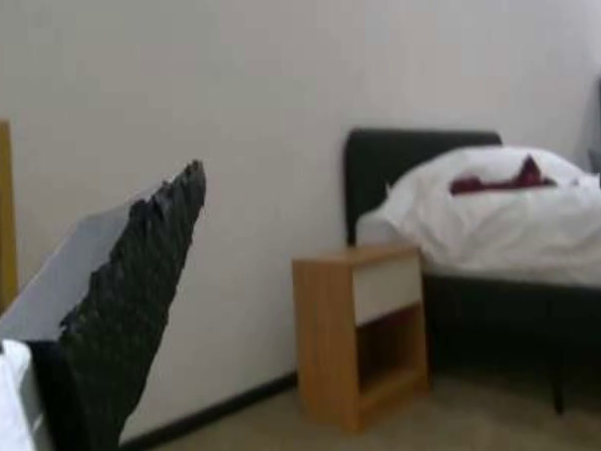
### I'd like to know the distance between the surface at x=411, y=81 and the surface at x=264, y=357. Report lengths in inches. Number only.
56.3

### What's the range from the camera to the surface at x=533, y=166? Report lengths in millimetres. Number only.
2022

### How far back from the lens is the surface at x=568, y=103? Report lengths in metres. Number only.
4.038

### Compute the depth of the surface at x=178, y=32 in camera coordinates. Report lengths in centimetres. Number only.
191.7

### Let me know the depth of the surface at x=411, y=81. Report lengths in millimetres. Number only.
2741

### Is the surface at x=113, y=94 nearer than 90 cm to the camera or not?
No

